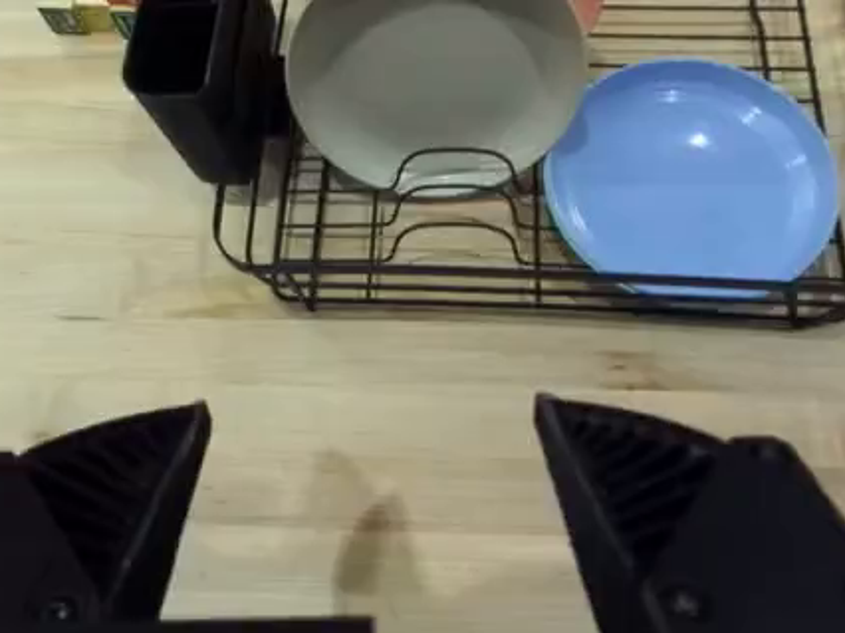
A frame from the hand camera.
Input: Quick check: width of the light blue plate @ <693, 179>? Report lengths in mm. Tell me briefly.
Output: roughly 181 millimetres
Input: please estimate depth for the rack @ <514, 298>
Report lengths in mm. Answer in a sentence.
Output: The camera is 485 millimetres from the rack @ <514, 298>.
